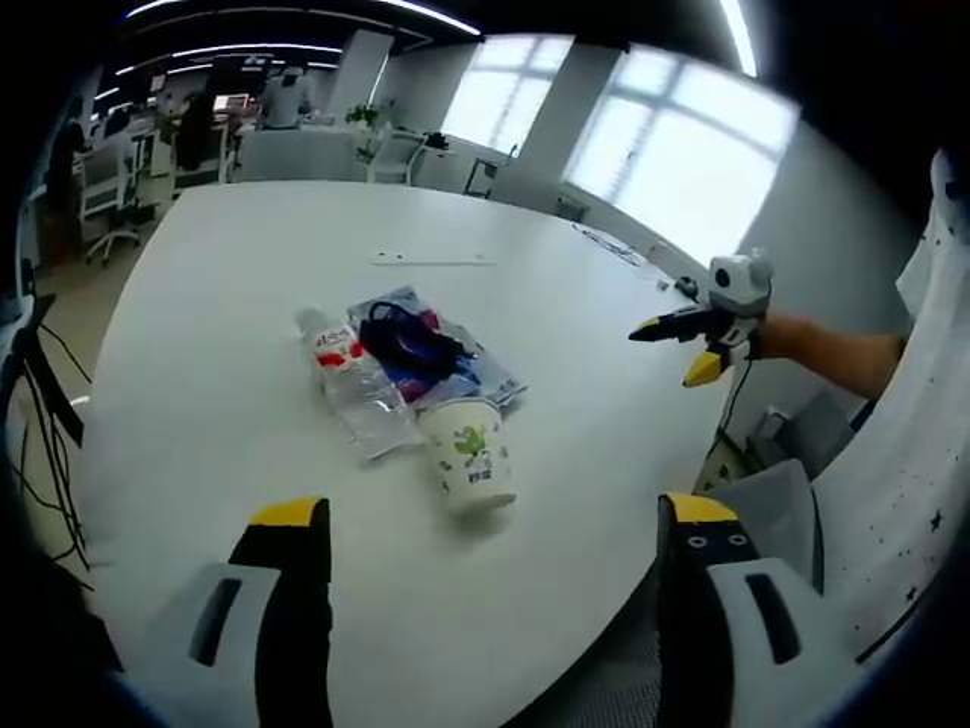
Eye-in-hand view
So how far away from us is the paper cup in this picture? Reply in plain English.
Answer: The depth is 0.235 m.
Jaw opening for the paper cup? Reply in plain English.
Answer: I'd put it at 0.057 m.
how long is the paper cup
Reply in plain English.
Answer: It comes to about 0.088 m.
